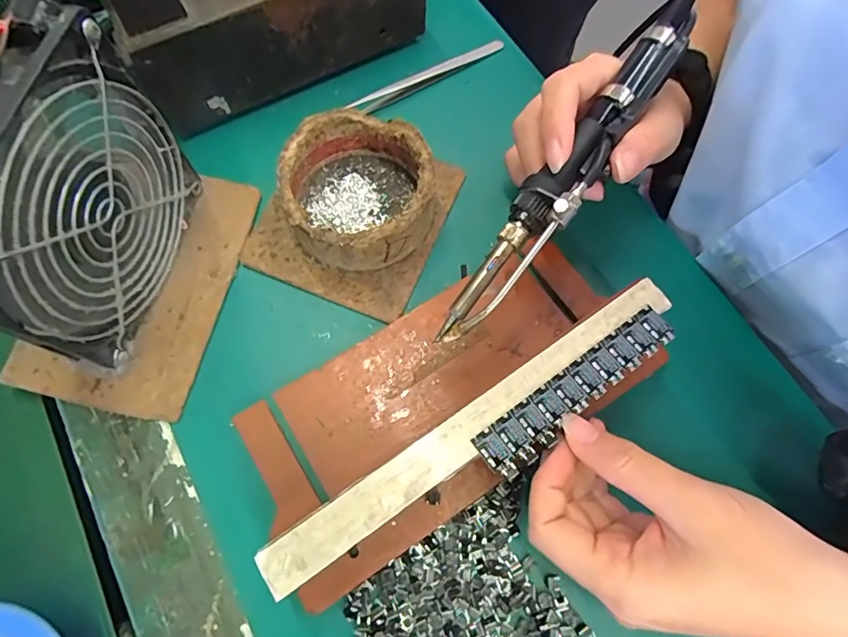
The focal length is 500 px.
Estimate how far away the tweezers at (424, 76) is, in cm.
33.1
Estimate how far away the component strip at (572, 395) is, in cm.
22.5
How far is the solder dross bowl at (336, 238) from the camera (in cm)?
27.9
